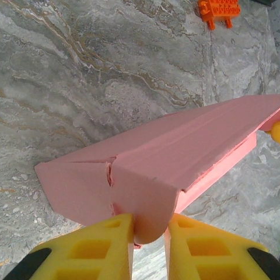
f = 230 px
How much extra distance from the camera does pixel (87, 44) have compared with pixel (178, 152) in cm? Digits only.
10.4
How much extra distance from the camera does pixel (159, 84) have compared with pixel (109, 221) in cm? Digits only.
19.6
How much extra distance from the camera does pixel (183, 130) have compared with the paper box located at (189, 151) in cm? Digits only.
3.2
